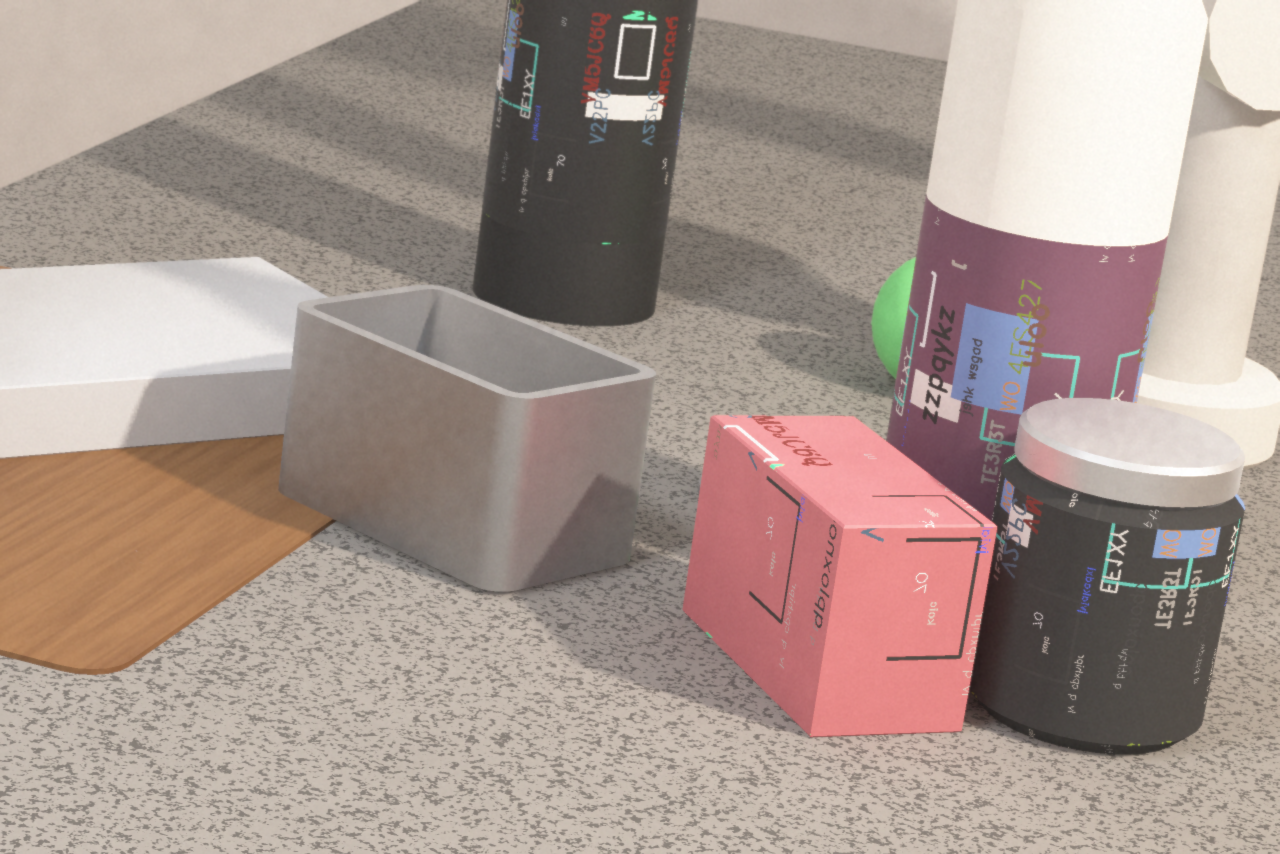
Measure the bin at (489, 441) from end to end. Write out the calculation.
Physical size ≈ 13.8 cm
Opposite edges: (286, 413), (643, 463)
Size in pixels = √((643 − 286)² + (463 − 413)²) = 360 px
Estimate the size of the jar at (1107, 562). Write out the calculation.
Physical size ≈ 12.4 cm
Opposite edges: (1071, 748), (1139, 404)
Size in pixels = √((1139 − 1071)² + (748 − 404)²) = 351 px
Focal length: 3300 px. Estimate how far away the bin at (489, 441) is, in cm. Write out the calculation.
Distance = focal length × physical size ÷ size in pixels = 3300 × 13.8 ÷ 360 = 126.5 cm
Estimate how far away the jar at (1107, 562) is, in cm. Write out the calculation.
Distance = focal length × physical size ÷ size in pixels = 3300 × 12.4 ÷ 351 = 116.6 cm
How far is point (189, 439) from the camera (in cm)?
129.2
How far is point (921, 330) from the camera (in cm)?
118.4
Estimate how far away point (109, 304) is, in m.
1.358
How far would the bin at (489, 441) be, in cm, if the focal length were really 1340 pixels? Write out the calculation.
Distance = focal length × physical size ÷ size in pixels = 1340 × 13.8 ÷ 360 = 51.4 cm
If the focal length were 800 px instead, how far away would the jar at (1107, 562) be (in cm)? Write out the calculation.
Distance = focal length × physical size ÷ size in pixels = 800 × 12.4 ÷ 351 = 28.3 cm
